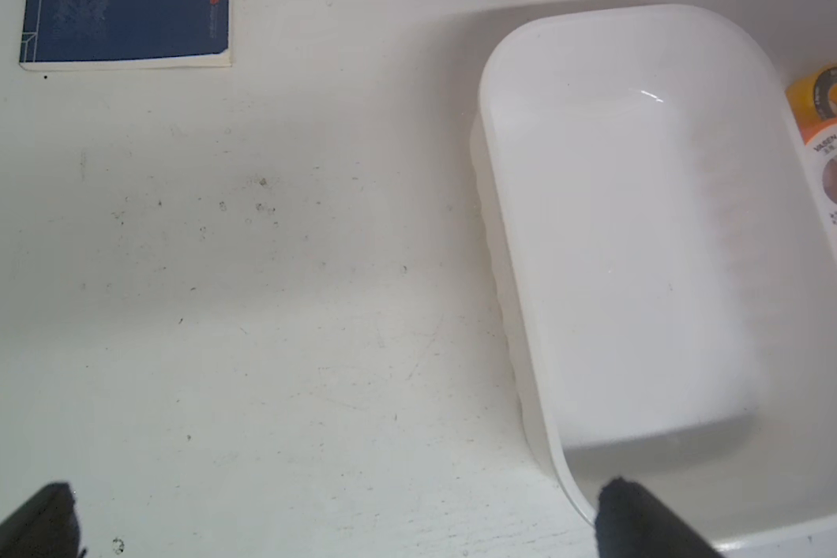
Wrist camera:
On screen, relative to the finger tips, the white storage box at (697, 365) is higher.
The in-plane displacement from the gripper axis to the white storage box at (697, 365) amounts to 196 millimeters right and 123 millimeters down.
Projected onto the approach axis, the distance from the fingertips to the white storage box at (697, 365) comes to 170 millimeters.
